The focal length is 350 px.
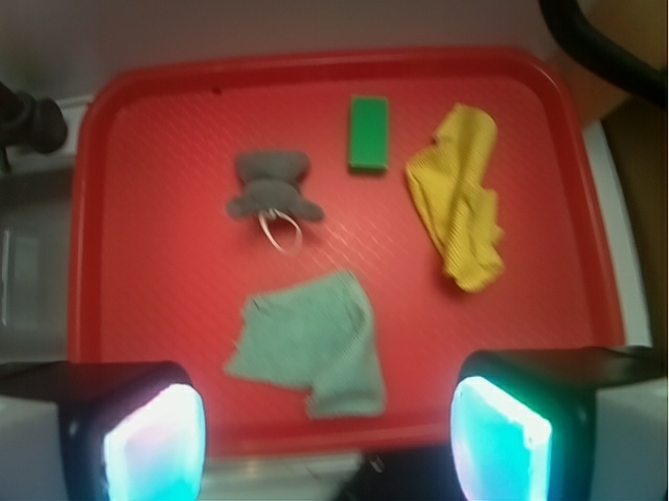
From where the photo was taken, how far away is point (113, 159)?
0.28 meters

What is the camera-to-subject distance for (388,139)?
0.28 metres

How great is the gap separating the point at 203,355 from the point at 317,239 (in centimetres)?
12.2

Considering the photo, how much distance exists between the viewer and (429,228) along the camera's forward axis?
263mm

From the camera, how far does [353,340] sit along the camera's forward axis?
0.744ft

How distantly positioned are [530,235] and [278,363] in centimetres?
21.9

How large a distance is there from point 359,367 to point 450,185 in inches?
5.70

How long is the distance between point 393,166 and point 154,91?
0.22 m

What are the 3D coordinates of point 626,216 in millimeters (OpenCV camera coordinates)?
(266, -34, 274)

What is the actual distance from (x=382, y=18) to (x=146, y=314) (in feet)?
0.97

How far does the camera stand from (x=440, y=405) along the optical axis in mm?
245

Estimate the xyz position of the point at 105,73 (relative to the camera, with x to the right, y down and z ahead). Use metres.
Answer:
(-0.188, -0.161, 0.287)

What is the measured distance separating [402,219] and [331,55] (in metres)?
0.15

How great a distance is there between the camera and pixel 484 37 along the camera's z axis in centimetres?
27.6

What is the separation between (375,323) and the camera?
25.6cm

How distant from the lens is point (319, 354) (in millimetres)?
246

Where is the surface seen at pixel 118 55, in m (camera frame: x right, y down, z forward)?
(-0.168, -0.169, 0.275)

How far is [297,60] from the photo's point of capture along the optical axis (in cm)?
28.0

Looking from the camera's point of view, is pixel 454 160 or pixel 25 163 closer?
pixel 454 160
